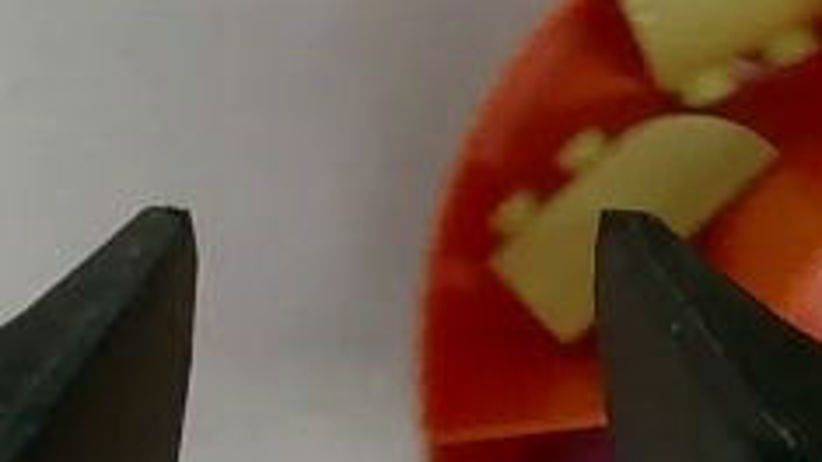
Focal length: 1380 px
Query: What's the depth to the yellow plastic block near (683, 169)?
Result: About 0.220 m from the camera.
